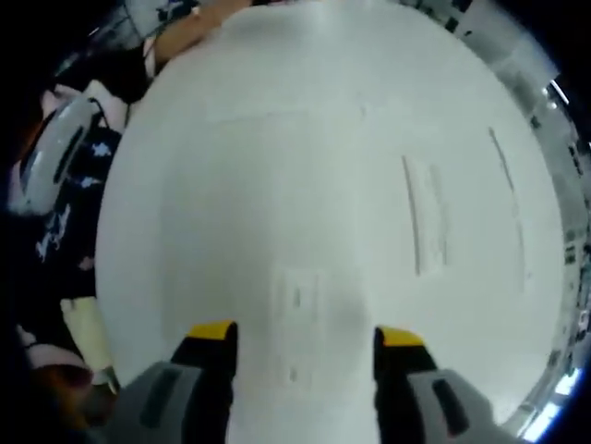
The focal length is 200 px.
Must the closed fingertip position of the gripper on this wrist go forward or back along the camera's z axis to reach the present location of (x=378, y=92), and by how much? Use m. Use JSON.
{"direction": "forward", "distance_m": 0.029}

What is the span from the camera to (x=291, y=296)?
124 millimetres

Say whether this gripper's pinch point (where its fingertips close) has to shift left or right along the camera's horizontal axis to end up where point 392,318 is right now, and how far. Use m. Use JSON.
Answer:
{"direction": "right", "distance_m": 0.056}

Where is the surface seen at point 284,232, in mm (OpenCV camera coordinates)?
(-12, -2, 130)

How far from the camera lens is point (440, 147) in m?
0.151

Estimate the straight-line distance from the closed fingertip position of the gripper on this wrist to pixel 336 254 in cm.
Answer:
4.4

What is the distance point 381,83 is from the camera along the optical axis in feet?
0.528

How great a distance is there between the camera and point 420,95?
0.164m

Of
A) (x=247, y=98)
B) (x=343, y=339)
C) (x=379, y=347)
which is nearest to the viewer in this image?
(x=379, y=347)

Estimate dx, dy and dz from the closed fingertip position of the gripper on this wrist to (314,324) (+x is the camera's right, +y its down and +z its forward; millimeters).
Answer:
(-3, 5, -6)

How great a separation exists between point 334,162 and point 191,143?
0.127 m

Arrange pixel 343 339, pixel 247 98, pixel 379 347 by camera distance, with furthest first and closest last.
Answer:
1. pixel 247 98
2. pixel 343 339
3. pixel 379 347

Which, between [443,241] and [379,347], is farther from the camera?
[443,241]

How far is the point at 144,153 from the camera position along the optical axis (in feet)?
0.450

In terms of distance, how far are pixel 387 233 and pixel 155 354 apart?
0.731 ft

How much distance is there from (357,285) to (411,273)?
46 millimetres

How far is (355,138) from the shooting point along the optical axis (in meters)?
0.145

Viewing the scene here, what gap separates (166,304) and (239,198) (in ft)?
0.338

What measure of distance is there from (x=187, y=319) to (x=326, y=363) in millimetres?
107

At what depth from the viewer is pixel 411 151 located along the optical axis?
0.147 m

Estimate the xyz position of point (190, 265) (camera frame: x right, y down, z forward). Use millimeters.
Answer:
(-81, 23, 124)

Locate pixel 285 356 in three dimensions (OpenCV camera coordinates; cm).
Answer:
(-1.2, 8.5, 11.7)

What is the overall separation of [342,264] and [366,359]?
7.7 centimetres

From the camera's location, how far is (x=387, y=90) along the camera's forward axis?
0.159 m

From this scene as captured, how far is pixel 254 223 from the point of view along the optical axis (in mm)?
131

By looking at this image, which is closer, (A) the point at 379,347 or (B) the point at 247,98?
(A) the point at 379,347

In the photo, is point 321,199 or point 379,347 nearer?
point 379,347
